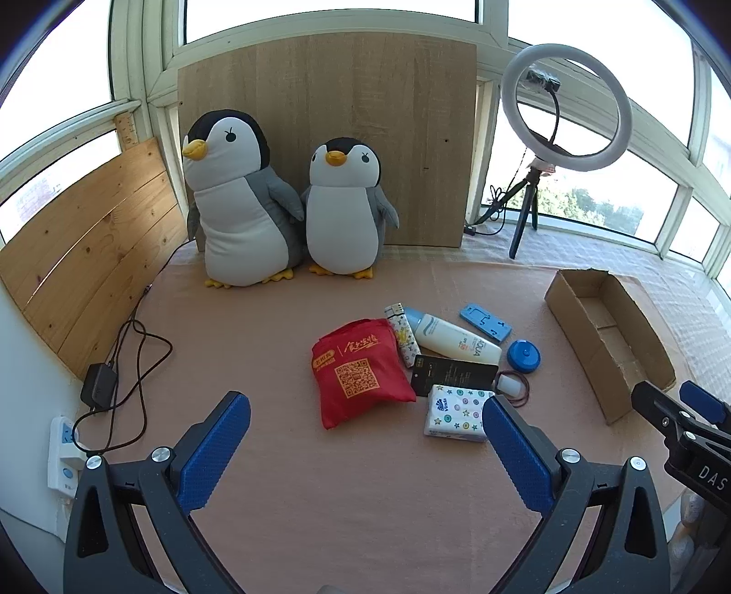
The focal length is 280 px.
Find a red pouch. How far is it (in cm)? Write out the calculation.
Position in the image: (356, 363)
Edge pixels: (317, 383), (398, 356)
Span in pixels = √((398 - 317)² + (383 - 356)²) = 85 px
Physical span ≈ 9.2 cm
Distance = focal length × physical span / span in pixels = 280 × 9.2 / 85 = 30.3 cm
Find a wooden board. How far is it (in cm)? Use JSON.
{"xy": [397, 91], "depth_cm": 35.7}
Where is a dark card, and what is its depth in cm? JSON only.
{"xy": [430, 370], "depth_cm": 30.8}
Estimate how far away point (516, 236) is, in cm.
49.6
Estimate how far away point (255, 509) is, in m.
0.215
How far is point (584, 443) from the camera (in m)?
0.248
